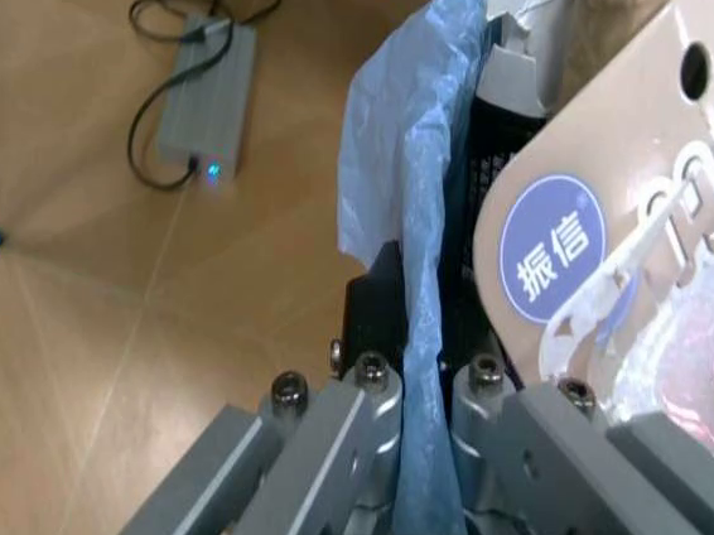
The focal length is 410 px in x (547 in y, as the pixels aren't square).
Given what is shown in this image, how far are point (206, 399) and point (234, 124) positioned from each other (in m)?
0.38

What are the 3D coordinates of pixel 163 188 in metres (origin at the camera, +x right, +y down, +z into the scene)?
(-0.346, -0.106, 0.748)

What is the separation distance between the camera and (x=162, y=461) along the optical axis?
0.62 metres

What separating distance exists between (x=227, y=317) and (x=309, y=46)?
1.668 feet

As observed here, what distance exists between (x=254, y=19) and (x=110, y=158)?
38.4 centimetres

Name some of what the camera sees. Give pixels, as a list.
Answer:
- blue bag (413, 215)

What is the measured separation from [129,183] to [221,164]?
159mm

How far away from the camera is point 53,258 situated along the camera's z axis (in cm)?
67.2

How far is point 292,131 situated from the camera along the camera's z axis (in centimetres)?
85.2

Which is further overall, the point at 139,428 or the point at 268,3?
the point at 268,3

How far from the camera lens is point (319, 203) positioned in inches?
32.02

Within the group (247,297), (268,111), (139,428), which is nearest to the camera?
(139,428)

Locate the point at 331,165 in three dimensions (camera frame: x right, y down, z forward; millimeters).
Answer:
(-51, -156, 845)

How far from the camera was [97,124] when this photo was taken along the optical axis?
759 mm

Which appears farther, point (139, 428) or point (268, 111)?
point (268, 111)

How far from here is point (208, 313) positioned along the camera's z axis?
701 millimetres

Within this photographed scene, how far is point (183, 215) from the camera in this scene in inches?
29.30

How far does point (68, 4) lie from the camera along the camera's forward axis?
32.42 inches
